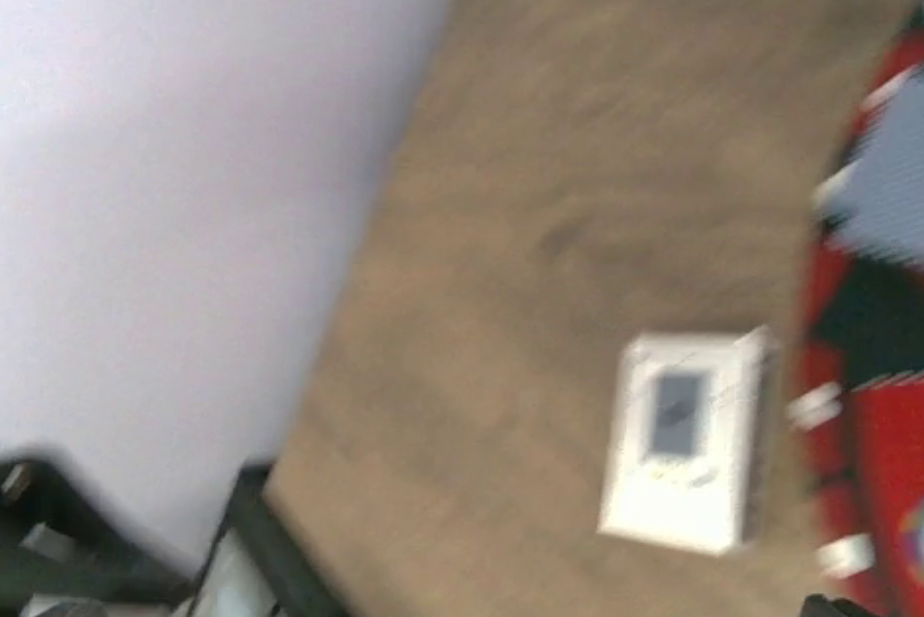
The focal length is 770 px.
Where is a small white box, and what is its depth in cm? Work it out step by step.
Position in the image: (690, 400)
Edges: (613, 424), (758, 443)
Apparent size = √((758 − 613)² + (443 − 424)²) = 146 px
Actual size ≈ 6.7 cm
Distance from the camera = focal length × actual size ÷ apparent size = 770 × 6.7 ÷ 146 = 35.3 cm
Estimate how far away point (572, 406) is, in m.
0.414
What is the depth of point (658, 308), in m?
0.382
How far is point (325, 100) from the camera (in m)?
0.632
